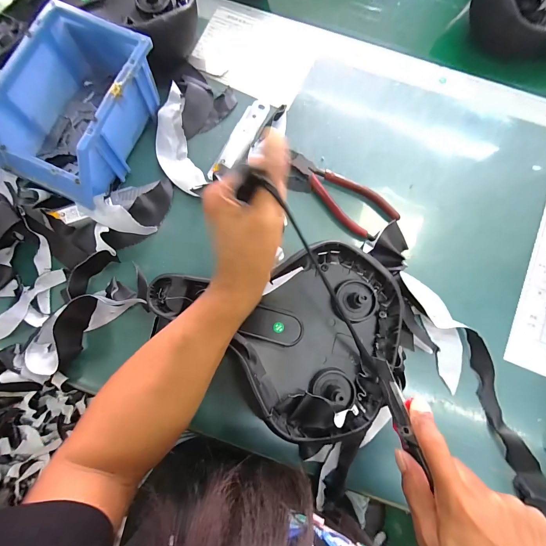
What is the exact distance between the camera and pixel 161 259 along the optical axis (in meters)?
0.34

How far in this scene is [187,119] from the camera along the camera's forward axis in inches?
14.22

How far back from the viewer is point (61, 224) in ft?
1.04

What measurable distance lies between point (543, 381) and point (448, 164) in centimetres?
27.8

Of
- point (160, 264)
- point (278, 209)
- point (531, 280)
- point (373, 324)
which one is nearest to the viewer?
point (278, 209)

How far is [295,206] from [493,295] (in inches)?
10.18

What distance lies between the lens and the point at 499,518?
0.601 ft

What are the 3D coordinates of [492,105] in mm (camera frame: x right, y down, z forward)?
(284, -216, 417)

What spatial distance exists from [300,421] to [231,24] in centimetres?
51.0

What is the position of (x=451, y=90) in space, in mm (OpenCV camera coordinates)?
(231, -236, 415)

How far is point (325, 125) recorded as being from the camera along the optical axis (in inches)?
15.26

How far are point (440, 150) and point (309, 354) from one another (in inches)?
12.51

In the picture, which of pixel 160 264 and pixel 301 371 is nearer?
pixel 301 371

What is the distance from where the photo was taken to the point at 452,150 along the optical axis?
39.7 cm

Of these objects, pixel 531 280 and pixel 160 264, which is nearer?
pixel 160 264

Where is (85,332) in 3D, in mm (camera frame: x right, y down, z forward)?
(-213, 68, 302)

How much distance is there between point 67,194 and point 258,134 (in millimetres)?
234

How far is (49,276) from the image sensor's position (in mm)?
306

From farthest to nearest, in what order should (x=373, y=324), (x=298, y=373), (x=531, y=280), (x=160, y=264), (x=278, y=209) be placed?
(x=531, y=280), (x=160, y=264), (x=373, y=324), (x=298, y=373), (x=278, y=209)

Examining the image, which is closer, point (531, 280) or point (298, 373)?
point (298, 373)

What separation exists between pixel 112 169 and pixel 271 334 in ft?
0.85

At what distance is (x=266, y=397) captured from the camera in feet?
0.82

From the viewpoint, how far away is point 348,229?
0.35 meters
